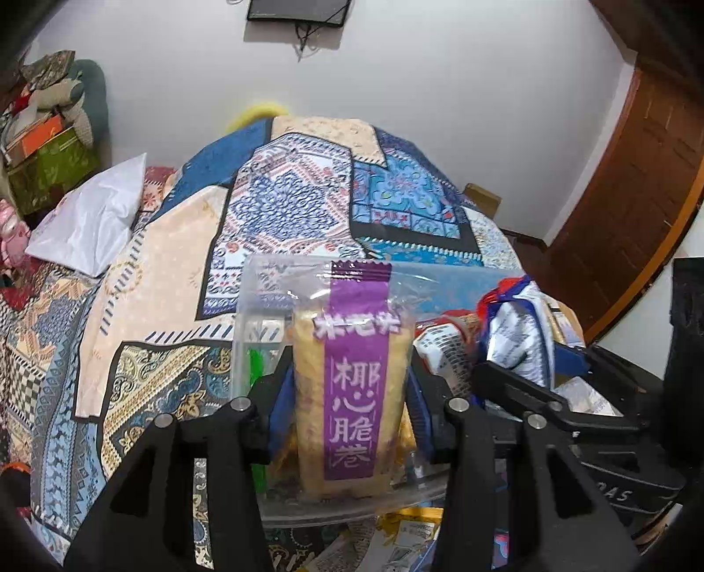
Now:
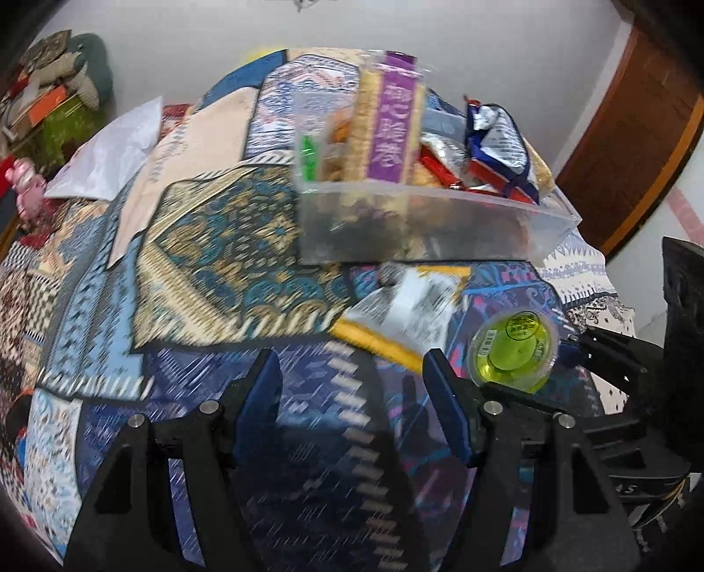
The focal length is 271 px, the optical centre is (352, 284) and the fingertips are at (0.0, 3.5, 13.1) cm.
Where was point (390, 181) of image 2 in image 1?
[356, 478]
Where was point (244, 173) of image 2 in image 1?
[196, 356]
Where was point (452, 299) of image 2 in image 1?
[418, 550]
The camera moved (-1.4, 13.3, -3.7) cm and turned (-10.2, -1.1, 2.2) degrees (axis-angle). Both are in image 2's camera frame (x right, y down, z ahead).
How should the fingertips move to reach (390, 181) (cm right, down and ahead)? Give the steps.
In image 1: (356, 478)
Lens distortion: too large to triangulate
Depth ~ 15.3 cm
Right of the camera ~ 2.2 cm
Down from the camera ~ -6.2 cm
From the fingertips = (right, down, depth) - fingertips = (2.2, -6.2, 15.3) - (0.0, 3.5, 13.1) = (2.2, -9.7, 2.2) cm
If I closed now, would that point be between the fingertips? no
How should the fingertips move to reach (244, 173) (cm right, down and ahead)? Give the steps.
In image 1: (196, 356)
Lens distortion: too large to triangulate
Depth ~ 22.8 cm
Right of the camera ~ -10.3 cm
Down from the camera ~ -10.5 cm
From the fingertips = (right, down, depth) - fingertips = (-10.3, -10.5, 22.8) - (0.0, 3.5, 13.1) = (-10.3, -14.0, 9.7) cm
If I closed now, would that point be between the fingertips? no
